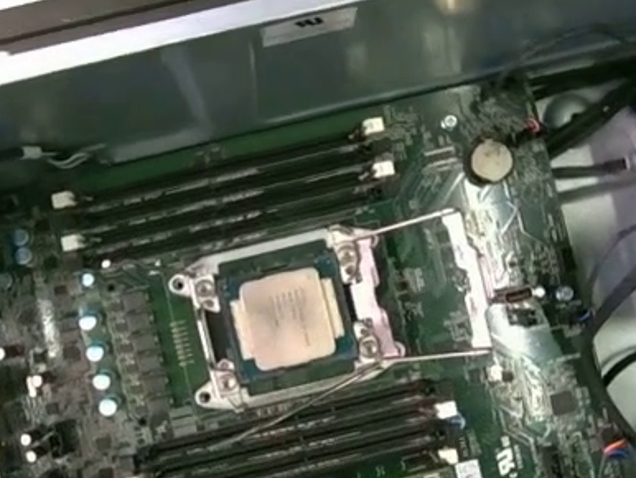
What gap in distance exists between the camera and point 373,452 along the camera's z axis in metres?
0.306

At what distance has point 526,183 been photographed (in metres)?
0.327

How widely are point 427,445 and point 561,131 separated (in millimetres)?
171

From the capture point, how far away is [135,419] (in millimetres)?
304

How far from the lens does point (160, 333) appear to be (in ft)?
1.011

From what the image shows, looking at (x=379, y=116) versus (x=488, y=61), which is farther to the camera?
(x=379, y=116)

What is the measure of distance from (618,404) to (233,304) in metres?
0.202

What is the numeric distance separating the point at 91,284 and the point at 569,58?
258mm

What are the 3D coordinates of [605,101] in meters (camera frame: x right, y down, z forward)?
(0.144, -0.069, 0.340)

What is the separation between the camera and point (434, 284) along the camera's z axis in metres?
0.320

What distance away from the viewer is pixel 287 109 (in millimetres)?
301

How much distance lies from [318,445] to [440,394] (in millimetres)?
62

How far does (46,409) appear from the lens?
0.301 meters

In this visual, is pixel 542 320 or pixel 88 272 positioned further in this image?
pixel 542 320

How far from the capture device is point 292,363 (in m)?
0.304

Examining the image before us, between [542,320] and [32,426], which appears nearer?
[32,426]

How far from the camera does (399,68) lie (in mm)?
283

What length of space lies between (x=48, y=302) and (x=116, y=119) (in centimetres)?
11.3

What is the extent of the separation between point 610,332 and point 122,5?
28.2 centimetres

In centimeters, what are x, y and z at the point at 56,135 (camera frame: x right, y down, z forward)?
(-10.2, -4.0, 25.2)

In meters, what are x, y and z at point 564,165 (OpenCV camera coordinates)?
(0.127, -0.037, 0.346)
